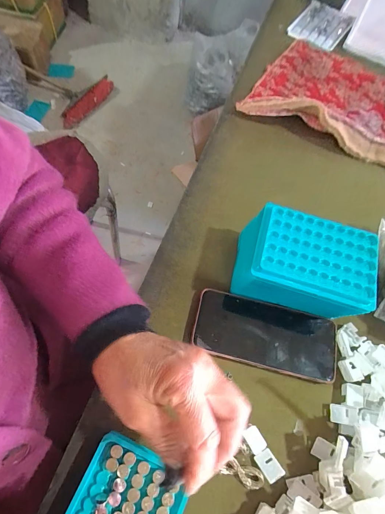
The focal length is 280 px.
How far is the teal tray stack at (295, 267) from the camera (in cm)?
33.2
